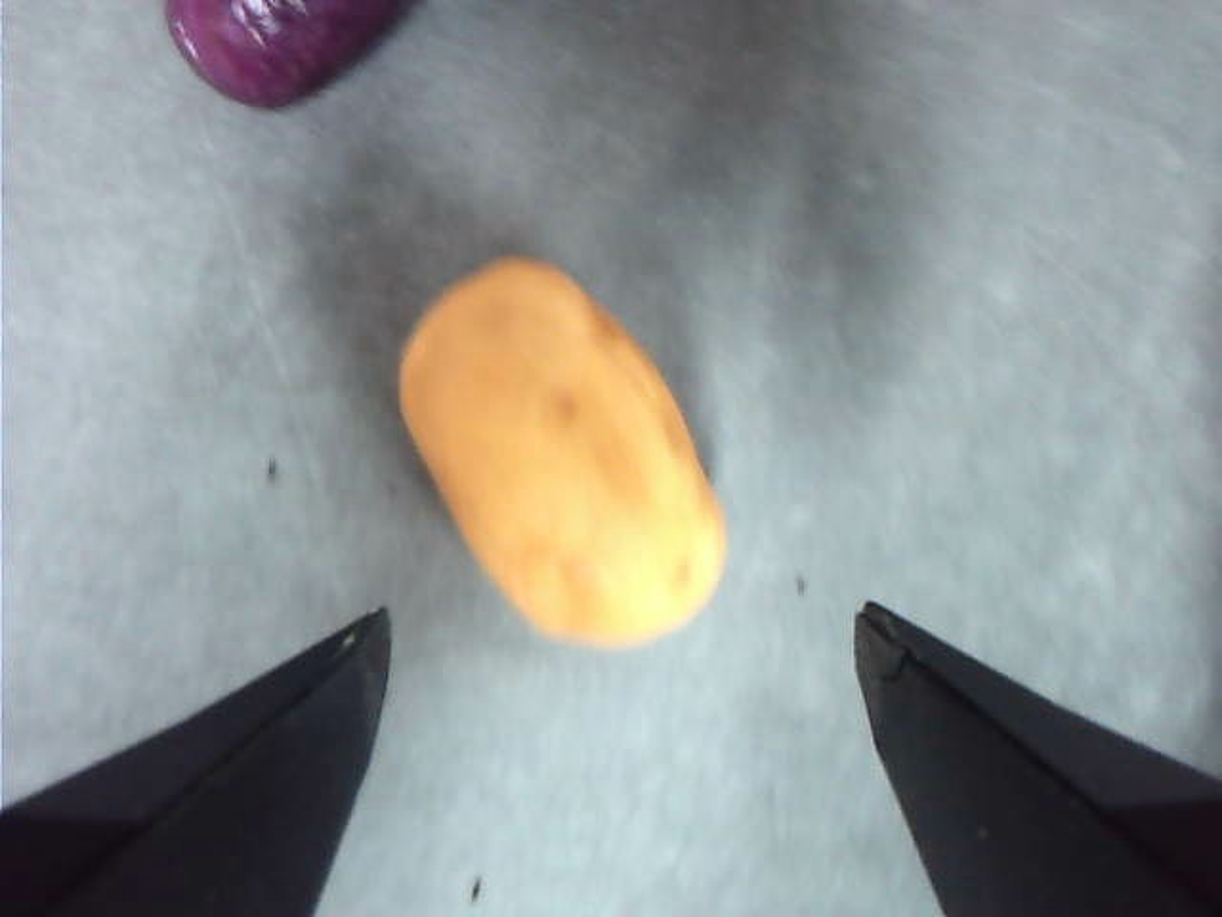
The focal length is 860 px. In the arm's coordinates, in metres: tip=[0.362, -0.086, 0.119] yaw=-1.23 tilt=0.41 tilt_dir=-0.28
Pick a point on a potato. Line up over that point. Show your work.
Potato: at (564, 455)
Going straight down, the gripper lands at: (563, 579)
Error right in the picture ≈ -0.001 m
Error up in the picture ≈ 0.027 m
Picture right, in the arm's axes = (cos(yaw), sin(yaw)) = (cos(-1.23), sin(-1.23)) = (0.334, -0.942)
Picture up, in the arm's axes = (-sin(yaw), cos(yaw)) = (0.942, 0.334)
Move = error right * picture right + error up * picture up = -0.001 * (0.334, -0.942) + 0.027 * (0.942, 0.334) = (0.025, 0.010) m
Target = tip + move = (0.362, -0.086) + (0.025, 0.010) = (0.387, -0.076) m
Distance to move = sqrt(0.025^2 + 0.010^2) = 0.027 m
Lined up to begin with (within 0.02 m)? 0.027 >= 0.02, so no
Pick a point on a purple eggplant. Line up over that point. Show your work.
Purple eggplant: at (279, 39)
Going straight down, the gripper lands at: (563, 579)
Error right in the picture ≈ -0.058 m
Error up in the picture ≈ 0.117 m
Picture right, in the arm's axes = (cos(yaw), sin(yaw)) = (cos(-1.23), sin(-1.23)) = (0.334, -0.942)
Picture up, in the arm's axes = (-sin(yaw), cos(yaw)) = (0.942, 0.334)
Move = error right * picture right + error up * picture up = -0.058 * (0.334, -0.942) + 0.117 * (0.942, 0.334) = (0.091, 0.094) m
Target = tip + move = (0.362, -0.086) + (0.091, 0.094) = (0.453, 0.008) m
Distance to move = sqrt(0.091^2 + 0.094^2) = 0.131 m
Lined up to begin with (within 0.02 m)? 0.131 >= 0.02, so no
